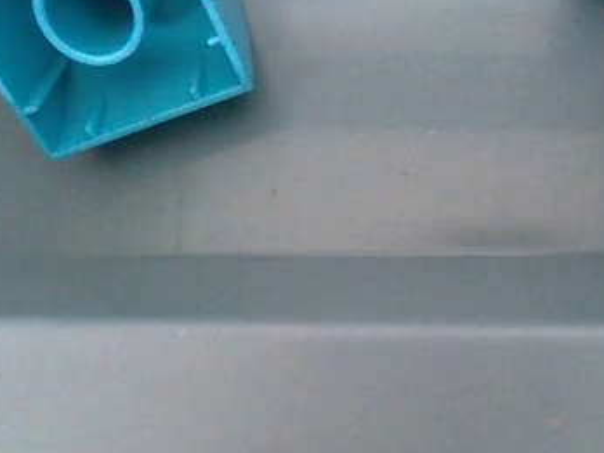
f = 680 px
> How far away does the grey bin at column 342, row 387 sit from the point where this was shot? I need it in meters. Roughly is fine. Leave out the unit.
0.04
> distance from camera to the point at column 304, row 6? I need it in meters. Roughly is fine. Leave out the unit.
0.11
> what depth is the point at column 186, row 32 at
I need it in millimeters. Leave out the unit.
100
